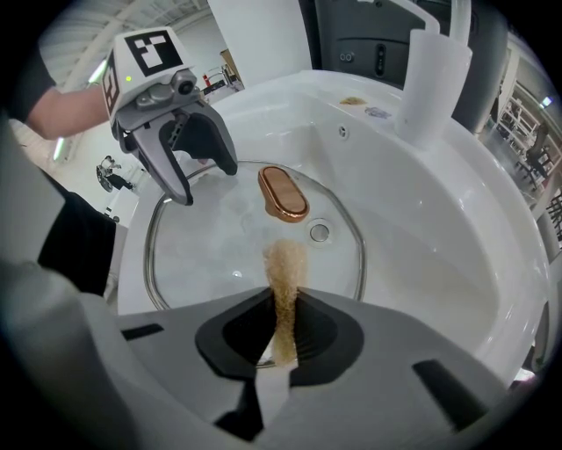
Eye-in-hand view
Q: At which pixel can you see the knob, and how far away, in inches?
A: column 283, row 193, 4.9 in
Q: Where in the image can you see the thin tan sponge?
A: column 284, row 282
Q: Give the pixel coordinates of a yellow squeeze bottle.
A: Not visible
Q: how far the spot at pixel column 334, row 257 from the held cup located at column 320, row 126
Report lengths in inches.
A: No held cup in view
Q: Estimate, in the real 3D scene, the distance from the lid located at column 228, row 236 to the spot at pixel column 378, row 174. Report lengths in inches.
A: 11.8
